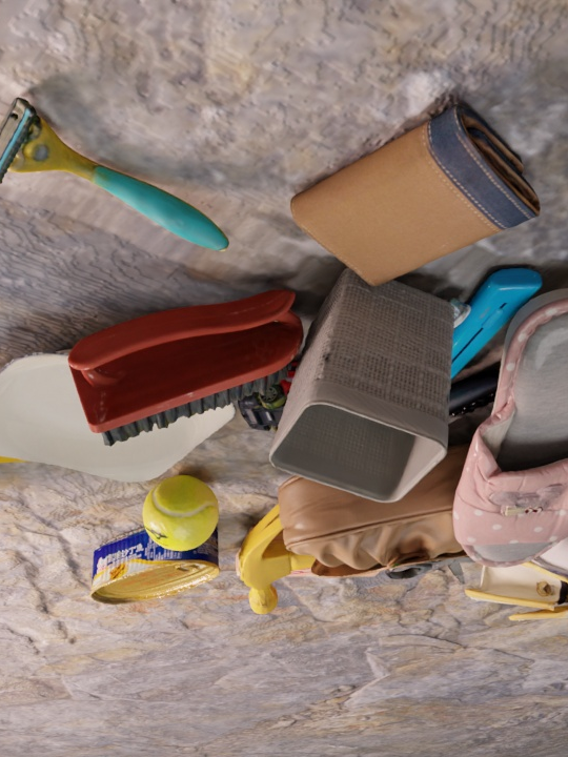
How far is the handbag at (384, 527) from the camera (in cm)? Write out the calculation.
Edges: (282, 535), (454, 500)
Physical span ~ 15.3 cm
Span in the image = sqrt((454 - 282)**2 + (535 - 500)**2) = 176 px
Focal length ~ 970 px
Distance from the camera = focal length * physical span / span in the image = 970 * 15.3 / 176 = 84.3 cm
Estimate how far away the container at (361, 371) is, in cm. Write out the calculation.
Edges: (411, 287), (345, 491)
Physical span ~ 13.6 cm
Span in the image = sqrt((411 - 345)**2 + (491 - 287)**2) = 214 px
Distance from the camera = focal length * physical span / span in the image = 970 * 13.6 / 214 = 61.6 cm
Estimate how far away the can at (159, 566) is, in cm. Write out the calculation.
Edges: (92, 567), (218, 561)
Physical span ~ 12.7 cm
Span in the image = sqrt((218 - 92)**2 + (567 - 561)**2) = 126 px
Distance from the camera = focal length * physical span / span in the image = 970 * 12.7 / 126 = 97.8 cm
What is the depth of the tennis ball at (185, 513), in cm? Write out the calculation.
Edges: (142, 513), (219, 513)
Physical span ~ 6.7 cm
Span in the image = 219 - 142 = 77 px
Distance from the camera = focal length * physical span / span in the image = 970 * 6.7 / 77 = 84.4 cm
